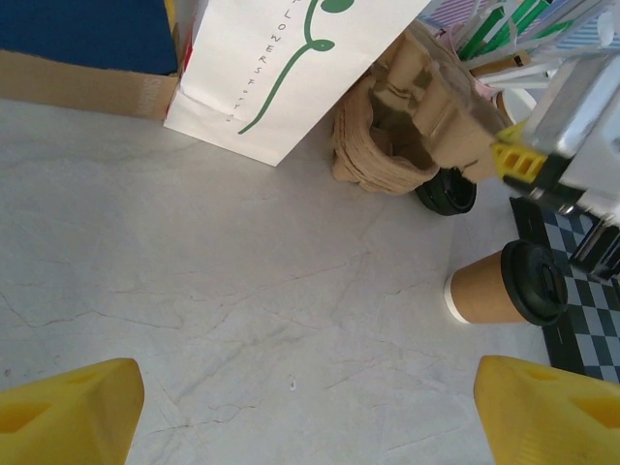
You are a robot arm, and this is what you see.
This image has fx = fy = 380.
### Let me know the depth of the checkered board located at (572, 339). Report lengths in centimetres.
49.4

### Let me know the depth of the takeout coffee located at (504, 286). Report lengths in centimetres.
37.2

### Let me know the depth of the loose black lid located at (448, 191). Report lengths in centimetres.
46.1

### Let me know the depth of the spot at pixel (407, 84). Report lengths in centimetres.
36.5

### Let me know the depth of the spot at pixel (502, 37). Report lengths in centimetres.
37.2

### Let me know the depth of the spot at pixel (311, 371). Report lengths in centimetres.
32.8

